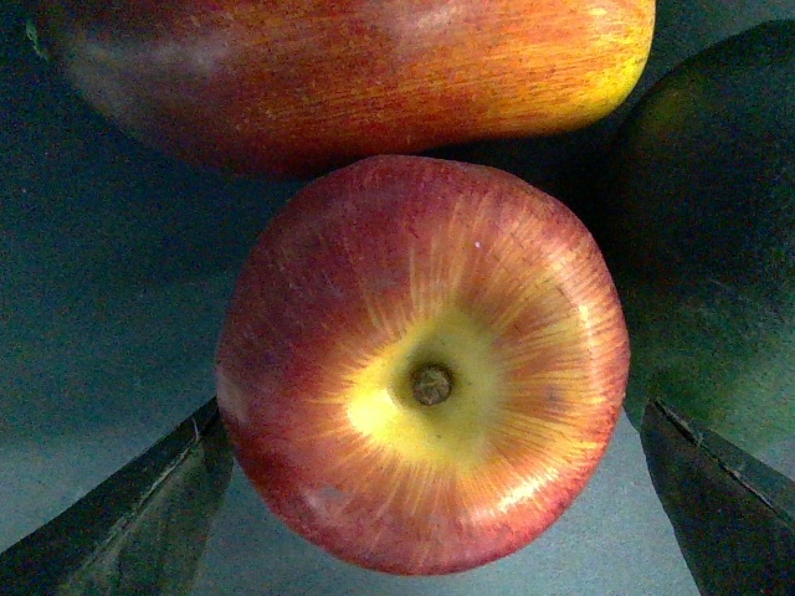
> Toward the dark green fruit located at (716, 237), does the apple need to move up or down in the image?
up
> Which direction, right or left, gets the dark green fruit located at (716, 237) over to the apple?
left
> Does the apple span more than 4.1 cm in width?
yes
> Keeping the larger red-orange oval fruit located at (348, 73) where it is, which way must the dark green fruit located at (716, 237) be moved to reach it, right or left?
left
